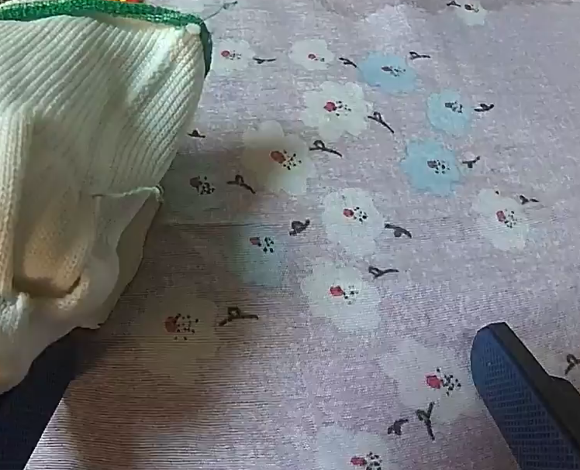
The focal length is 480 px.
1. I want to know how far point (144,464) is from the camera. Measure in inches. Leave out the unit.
4.0
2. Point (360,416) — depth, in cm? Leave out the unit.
10.8
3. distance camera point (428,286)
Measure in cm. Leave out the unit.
12.4
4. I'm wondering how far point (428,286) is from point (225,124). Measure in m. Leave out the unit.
0.079
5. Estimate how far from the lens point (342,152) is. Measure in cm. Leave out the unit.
14.4
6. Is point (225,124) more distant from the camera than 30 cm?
no
